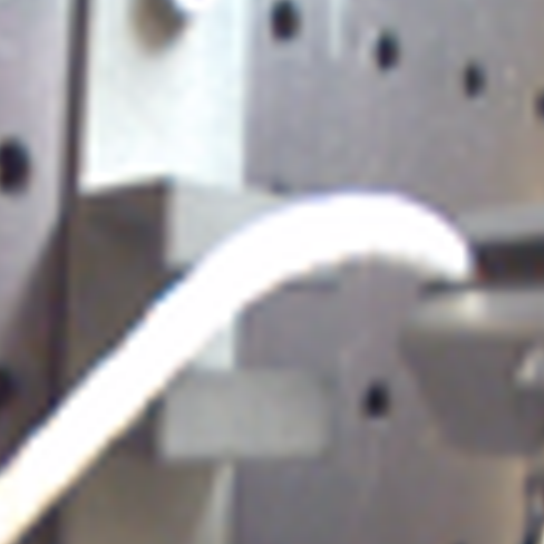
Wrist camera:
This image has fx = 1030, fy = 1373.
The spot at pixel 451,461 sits 8 inches from the camera.
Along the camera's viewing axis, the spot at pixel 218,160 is 7 inches out.
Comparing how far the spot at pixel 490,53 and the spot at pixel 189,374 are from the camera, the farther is the spot at pixel 490,53.
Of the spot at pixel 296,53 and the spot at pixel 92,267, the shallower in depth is the spot at pixel 92,267.
